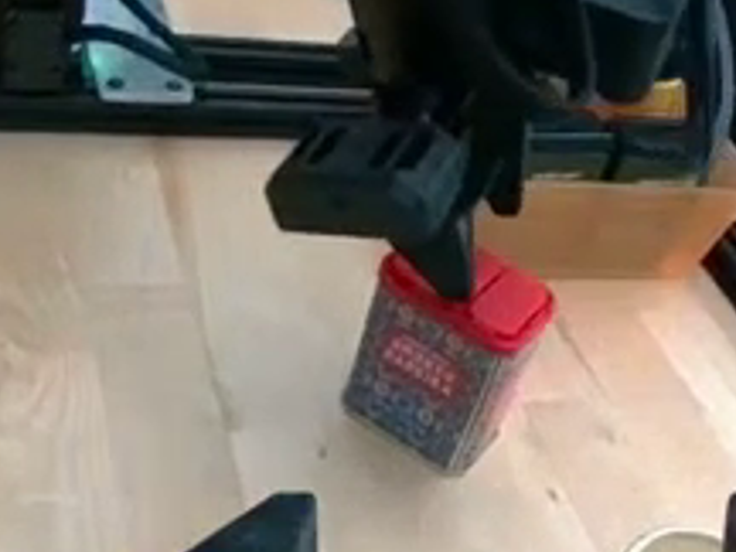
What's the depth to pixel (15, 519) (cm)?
40.3cm
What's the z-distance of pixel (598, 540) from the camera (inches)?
18.0in
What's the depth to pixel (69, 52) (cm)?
57.1cm
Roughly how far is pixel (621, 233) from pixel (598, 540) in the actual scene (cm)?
18.2cm
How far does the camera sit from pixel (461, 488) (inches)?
18.2in
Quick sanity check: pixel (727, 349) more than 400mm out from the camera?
Yes
